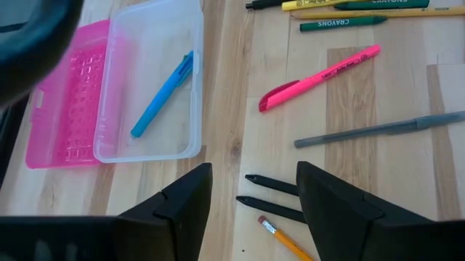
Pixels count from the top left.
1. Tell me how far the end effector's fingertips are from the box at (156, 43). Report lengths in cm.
30.1
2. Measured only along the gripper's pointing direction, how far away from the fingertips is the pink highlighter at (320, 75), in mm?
158
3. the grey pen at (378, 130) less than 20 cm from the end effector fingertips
Yes
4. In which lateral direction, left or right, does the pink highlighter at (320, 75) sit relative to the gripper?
right
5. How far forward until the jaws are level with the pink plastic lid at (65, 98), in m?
0.270
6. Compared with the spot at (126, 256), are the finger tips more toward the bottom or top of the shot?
Top
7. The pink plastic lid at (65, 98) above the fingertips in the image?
Yes
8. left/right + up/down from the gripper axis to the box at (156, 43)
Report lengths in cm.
left by 12.4 / up by 6.1
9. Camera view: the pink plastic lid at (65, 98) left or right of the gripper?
left
